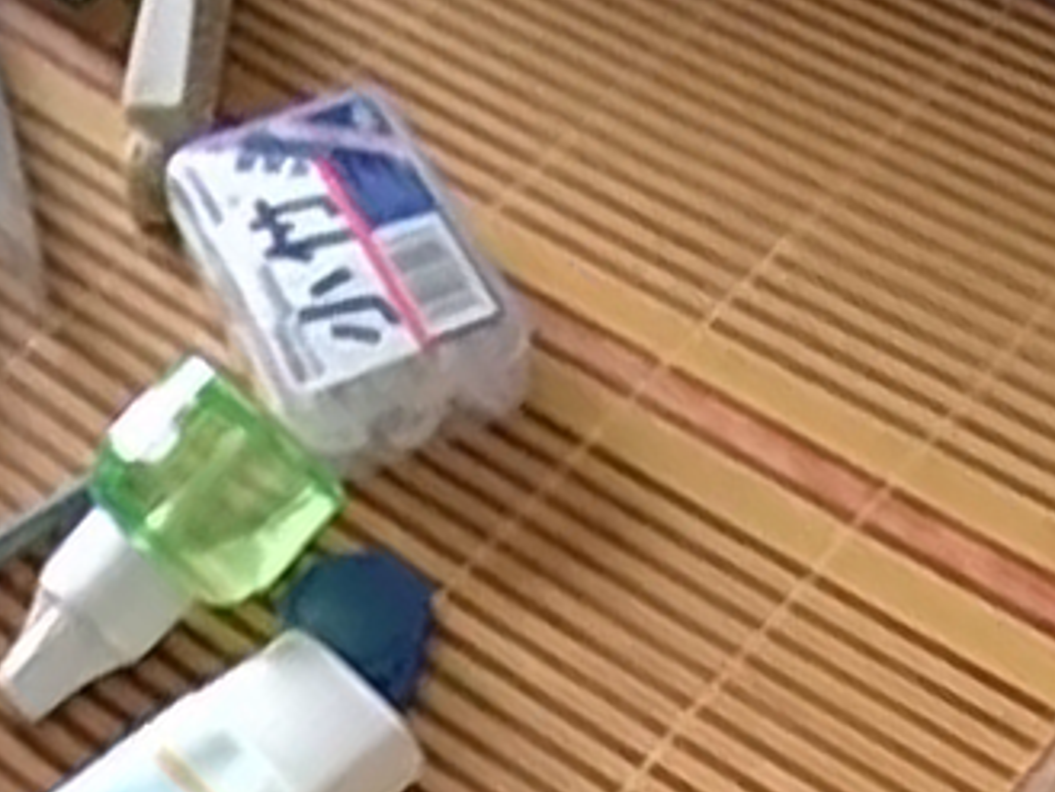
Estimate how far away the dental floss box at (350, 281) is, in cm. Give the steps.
Edges: (265, 114), (435, 439)
Physical size ≈ 8.3 cm
Apparent size = √((435 - 265)² + (439 - 114)²) = 367 px
Focal length ≈ 2290 px
Depth = focal length × physical size / apparent size = 2290 × 8.3 / 367 = 51.8 cm
